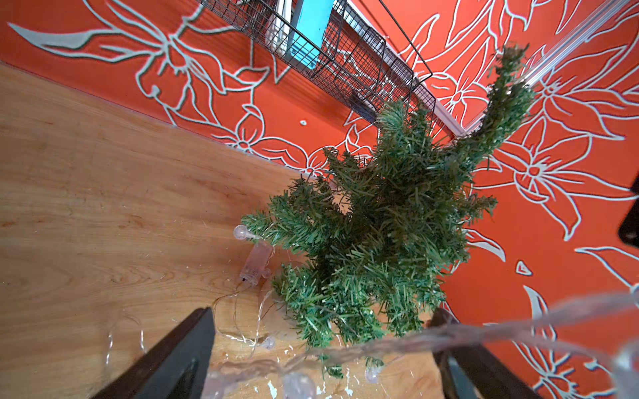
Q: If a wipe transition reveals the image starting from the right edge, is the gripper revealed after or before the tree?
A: After.
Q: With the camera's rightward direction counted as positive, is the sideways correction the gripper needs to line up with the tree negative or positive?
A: Positive.
